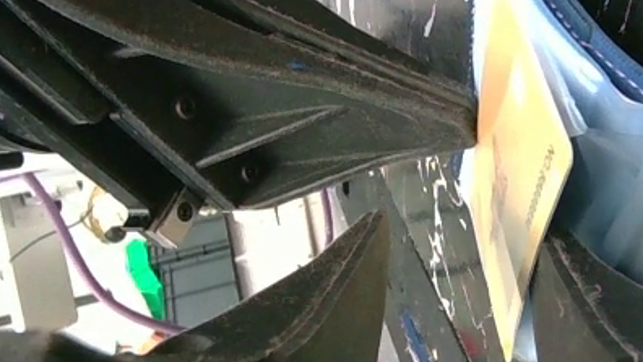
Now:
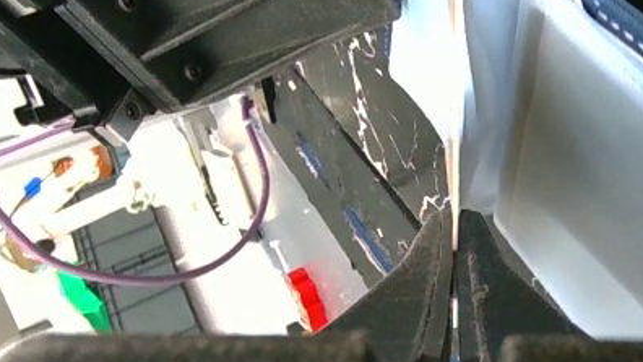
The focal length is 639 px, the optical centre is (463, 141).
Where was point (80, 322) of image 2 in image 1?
[137, 299]
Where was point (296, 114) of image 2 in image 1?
[369, 198]
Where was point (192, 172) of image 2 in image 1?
hidden
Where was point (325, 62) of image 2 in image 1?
[407, 176]
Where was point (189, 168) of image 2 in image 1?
hidden
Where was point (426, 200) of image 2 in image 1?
out of view
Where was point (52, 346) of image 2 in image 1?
on the gripper
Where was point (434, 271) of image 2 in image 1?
on the gripper
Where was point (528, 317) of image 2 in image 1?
on the gripper
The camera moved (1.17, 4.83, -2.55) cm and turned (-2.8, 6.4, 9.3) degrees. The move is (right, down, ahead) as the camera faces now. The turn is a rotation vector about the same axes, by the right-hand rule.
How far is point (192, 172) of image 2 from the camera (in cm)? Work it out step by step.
Same point in image 1: hidden, so can't triangulate
Depth ≈ 110.3 cm
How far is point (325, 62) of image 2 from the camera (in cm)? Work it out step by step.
Same point in image 1: (407, 176)
Lens distortion: small
Without the rotation = (407, 176) rotated by (2.8, -6.4, -9.3) degrees = (339, 160)
Shift in y = 160 - 62 = 98 px
Pixels from centre = 160 - 141 = 19 px
Depth = (focal length · move down - pixels from centre · move ahead) / shift = (639 · 4.83 - 19 · (-2.55)) / 98 = (3086.37 - (-48.45)) / 98 = 3134.82 / 98 = 32.0 cm
